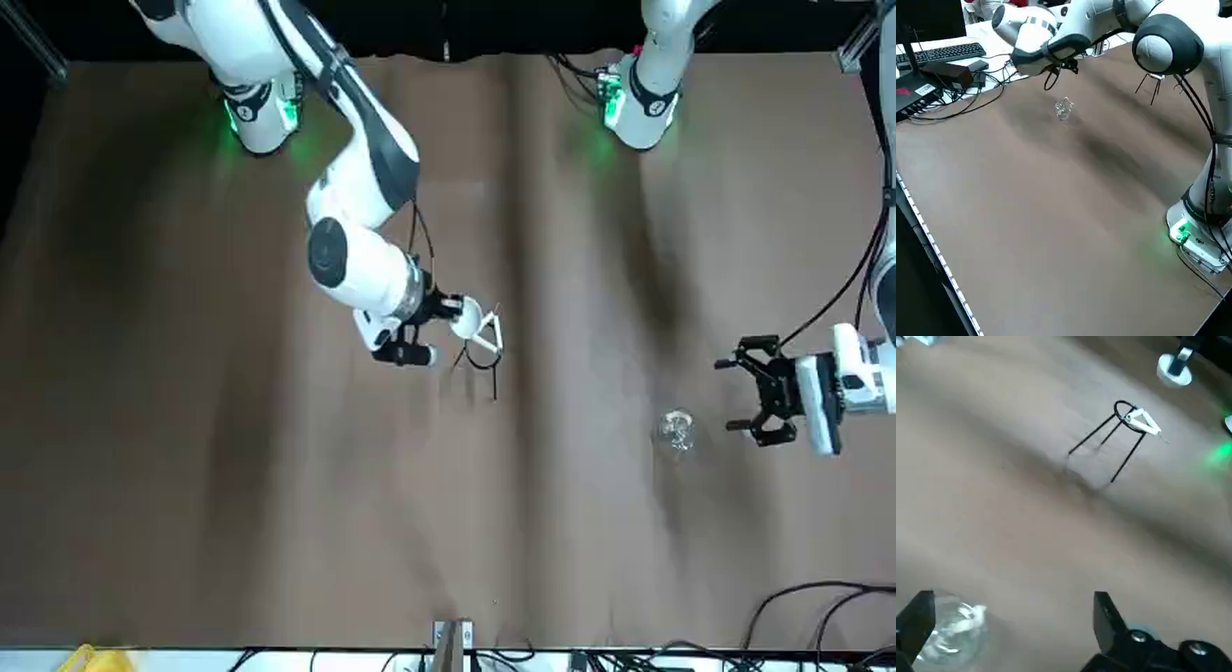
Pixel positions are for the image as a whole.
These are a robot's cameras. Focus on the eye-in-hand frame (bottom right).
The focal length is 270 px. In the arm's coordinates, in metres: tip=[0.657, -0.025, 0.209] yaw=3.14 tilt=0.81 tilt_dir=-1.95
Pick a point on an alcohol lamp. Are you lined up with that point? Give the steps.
Alcohol lamp: pixel (955, 630)
Going straight down, the gripper lands at: (961, 646)
Gap right in the picture ≈ -0.009 m
Gap up in the picture ≈ 0.016 m
Picture right, in the arm's axes = (cos(yaw), sin(yaw)) = (cos(3.14), sin(3.14)) = (-1.000, 0.002)
Picture up, in the arm's axes = (-sin(yaw), cos(yaw)) = (-0.002, -1.000)
Move = gap right × picture right + gap up × picture up = -0.009 × (-1.000, 0.002) + 0.016 × (-0.002, -1.000) = (0.009, -0.016) m
New position = tip + move = (0.657, -0.025) + (0.009, -0.016) = (0.666, -0.041) m
Length of the move = √(0.009² + (-0.016)²) = 0.018 m
Lined up (within 0.02 m)? 0.018 < 0.02, so yes
